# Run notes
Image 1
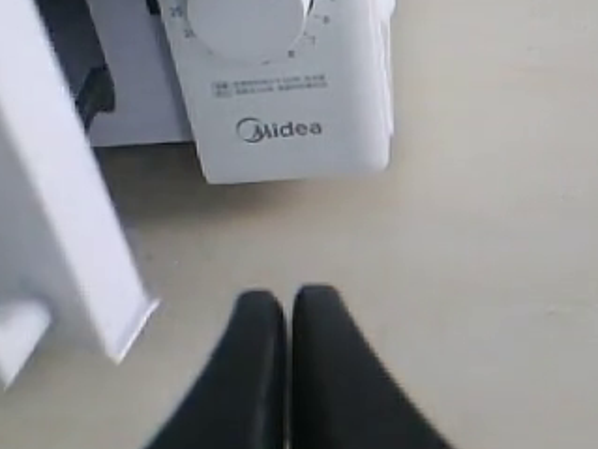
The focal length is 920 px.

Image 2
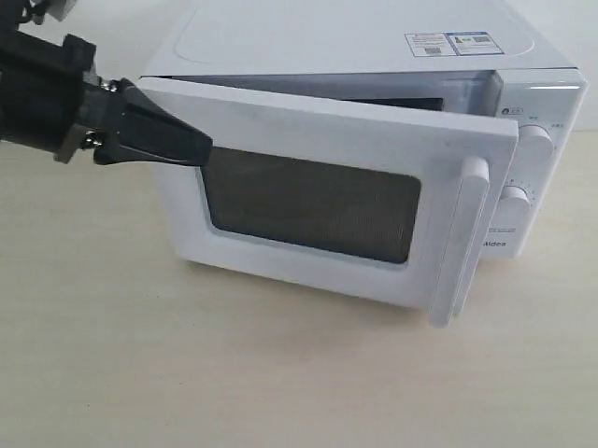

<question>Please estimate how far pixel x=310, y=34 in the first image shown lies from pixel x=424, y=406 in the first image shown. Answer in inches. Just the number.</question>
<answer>5.5</answer>
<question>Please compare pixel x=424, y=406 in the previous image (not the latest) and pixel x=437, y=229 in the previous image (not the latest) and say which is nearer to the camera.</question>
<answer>pixel x=424, y=406 in the previous image (not the latest)</answer>
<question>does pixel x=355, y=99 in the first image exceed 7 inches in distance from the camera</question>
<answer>Yes.</answer>
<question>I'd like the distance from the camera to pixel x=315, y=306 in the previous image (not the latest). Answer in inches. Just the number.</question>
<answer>4.4</answer>
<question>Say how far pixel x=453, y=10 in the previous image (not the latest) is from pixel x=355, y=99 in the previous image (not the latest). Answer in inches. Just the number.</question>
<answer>7.2</answer>
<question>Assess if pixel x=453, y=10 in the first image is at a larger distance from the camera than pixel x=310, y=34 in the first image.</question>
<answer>Yes.</answer>
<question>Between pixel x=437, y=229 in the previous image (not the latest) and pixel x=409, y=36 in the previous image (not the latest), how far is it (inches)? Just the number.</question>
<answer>6.2</answer>
